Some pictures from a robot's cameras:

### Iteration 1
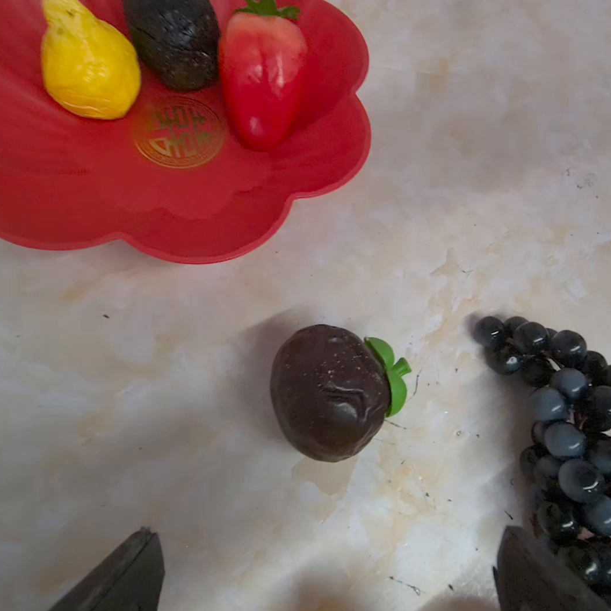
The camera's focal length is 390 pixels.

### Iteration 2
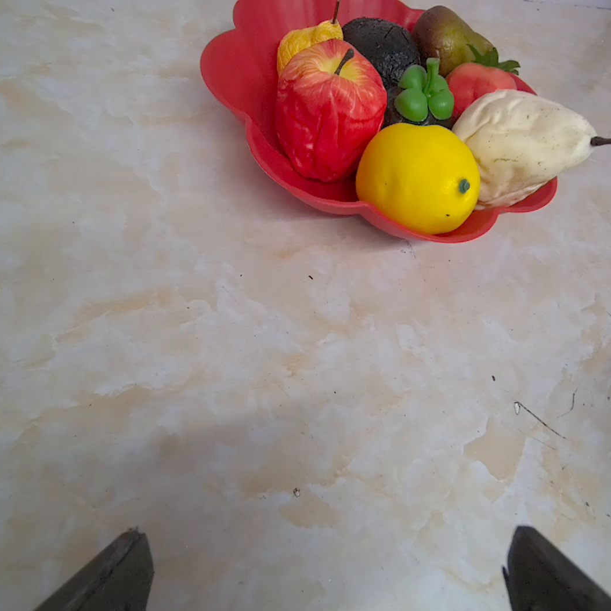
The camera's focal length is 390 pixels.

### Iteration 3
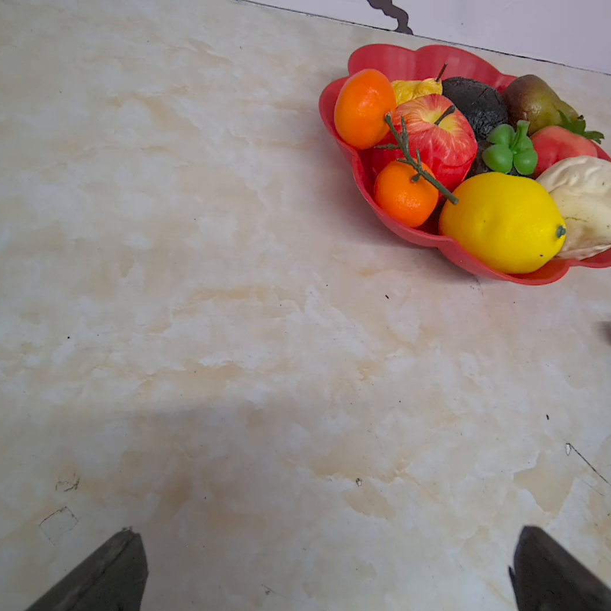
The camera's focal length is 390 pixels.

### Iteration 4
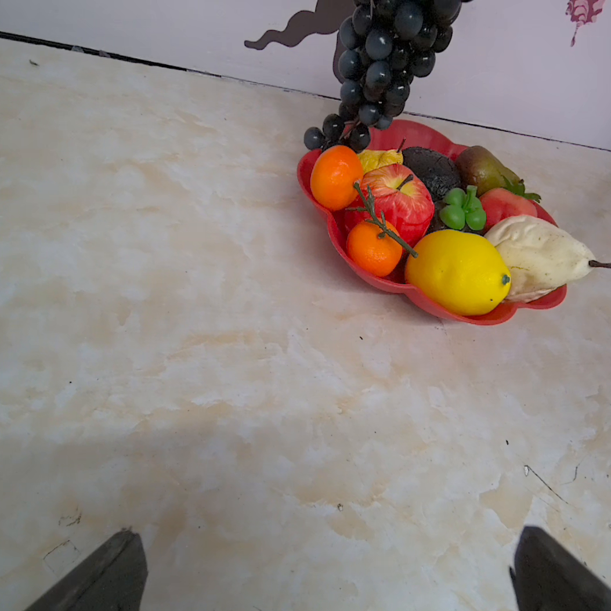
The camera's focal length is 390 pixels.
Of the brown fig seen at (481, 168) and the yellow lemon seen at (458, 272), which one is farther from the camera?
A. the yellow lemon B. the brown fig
B. the brown fig
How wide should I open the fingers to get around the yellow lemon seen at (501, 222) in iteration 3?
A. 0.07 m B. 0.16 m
A. 0.07 m
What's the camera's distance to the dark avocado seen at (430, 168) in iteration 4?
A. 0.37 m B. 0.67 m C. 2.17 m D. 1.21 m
A. 0.37 m
